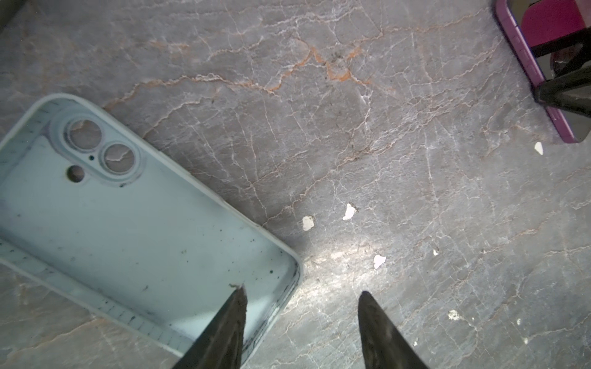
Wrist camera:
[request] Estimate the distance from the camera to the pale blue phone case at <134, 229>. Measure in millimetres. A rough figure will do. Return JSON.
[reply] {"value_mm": 110}
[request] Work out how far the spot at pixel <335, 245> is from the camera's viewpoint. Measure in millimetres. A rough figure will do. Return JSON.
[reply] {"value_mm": 138}
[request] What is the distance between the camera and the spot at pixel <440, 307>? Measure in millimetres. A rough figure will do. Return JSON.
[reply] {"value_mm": 162}
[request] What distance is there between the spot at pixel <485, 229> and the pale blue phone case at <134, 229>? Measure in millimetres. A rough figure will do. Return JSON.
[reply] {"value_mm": 249}
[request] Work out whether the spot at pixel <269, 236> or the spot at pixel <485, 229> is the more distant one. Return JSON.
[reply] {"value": "spot at pixel <485, 229>"}
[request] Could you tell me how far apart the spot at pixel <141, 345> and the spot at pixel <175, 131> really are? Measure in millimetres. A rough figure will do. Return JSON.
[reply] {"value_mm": 111}
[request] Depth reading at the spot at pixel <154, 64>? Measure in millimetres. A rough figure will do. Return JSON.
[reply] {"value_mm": 110}
